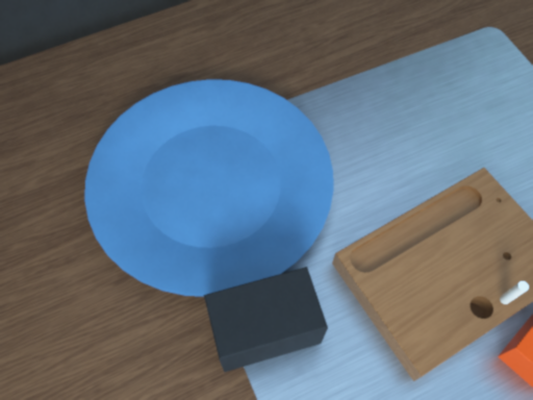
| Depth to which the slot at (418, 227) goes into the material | 0.7 centimetres |
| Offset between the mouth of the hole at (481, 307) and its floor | 2.2 centimetres |
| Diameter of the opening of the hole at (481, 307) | 2.1 centimetres |
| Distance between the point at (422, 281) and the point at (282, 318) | 14.1 centimetres |
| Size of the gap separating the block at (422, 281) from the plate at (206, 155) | 2.4 centimetres |
